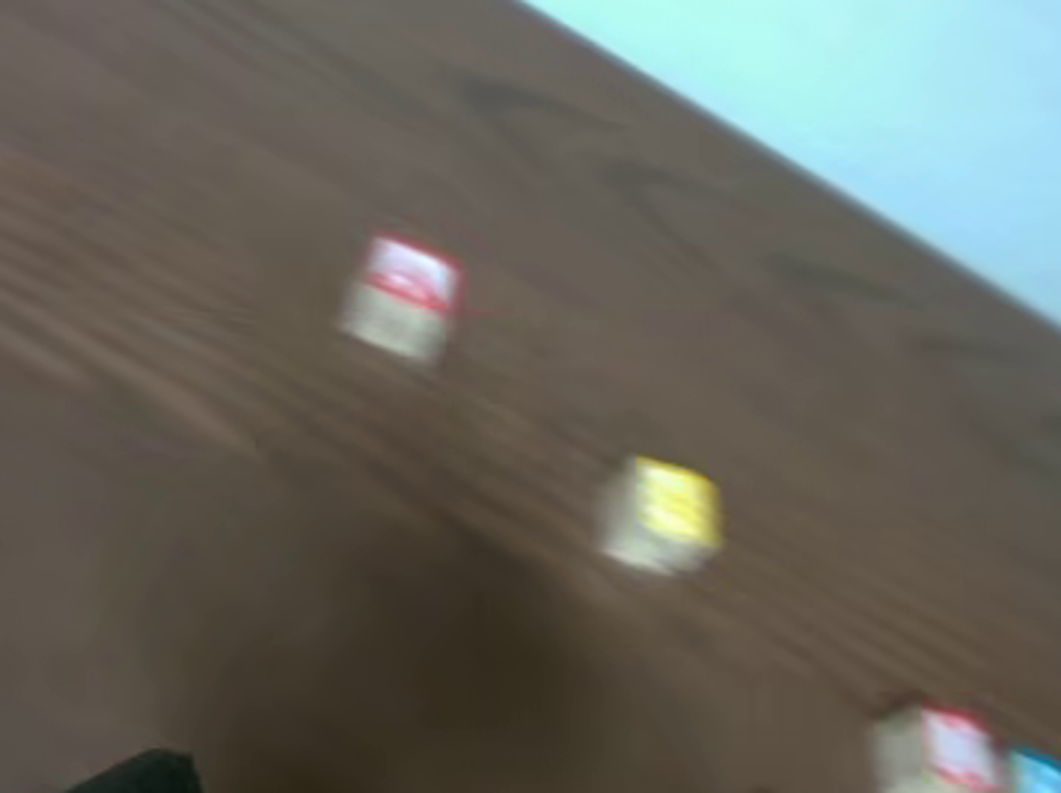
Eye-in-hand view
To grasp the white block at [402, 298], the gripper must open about 4 cm.
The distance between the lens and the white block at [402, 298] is 36 cm.
